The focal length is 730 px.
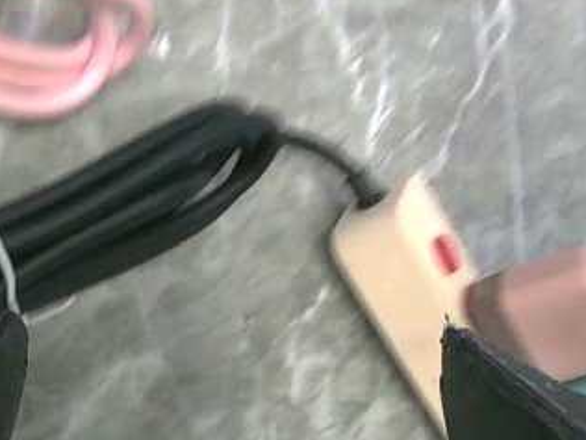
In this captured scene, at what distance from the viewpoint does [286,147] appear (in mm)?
283

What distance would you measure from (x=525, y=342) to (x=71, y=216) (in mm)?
164

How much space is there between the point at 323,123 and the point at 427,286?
83 mm

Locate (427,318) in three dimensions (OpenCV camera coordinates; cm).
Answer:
(4.8, 3.5, 26.1)

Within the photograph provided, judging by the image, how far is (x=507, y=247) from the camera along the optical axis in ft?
1.20

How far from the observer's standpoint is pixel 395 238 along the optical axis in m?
0.26

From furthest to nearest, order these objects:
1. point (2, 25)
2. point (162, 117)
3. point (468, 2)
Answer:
point (468, 2), point (162, 117), point (2, 25)

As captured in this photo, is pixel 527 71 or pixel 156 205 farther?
pixel 527 71

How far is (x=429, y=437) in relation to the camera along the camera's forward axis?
302 mm

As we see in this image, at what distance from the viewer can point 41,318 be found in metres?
0.21

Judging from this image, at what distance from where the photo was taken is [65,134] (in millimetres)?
225

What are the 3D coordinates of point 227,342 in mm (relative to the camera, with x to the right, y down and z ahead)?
(-23, 42, 247)

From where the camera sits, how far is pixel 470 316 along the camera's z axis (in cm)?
26.9

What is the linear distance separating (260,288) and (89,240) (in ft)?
0.28

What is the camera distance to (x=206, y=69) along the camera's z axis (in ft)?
0.87

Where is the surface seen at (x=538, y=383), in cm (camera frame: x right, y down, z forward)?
(3.7, 2.5, 11.0)

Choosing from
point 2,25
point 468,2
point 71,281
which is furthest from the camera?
point 468,2

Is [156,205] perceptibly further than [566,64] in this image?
No

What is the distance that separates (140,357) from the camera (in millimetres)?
225

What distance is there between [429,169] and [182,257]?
14.2 cm

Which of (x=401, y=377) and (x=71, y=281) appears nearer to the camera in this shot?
(x=71, y=281)

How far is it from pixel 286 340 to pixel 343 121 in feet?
0.32

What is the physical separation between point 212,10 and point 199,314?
114 mm
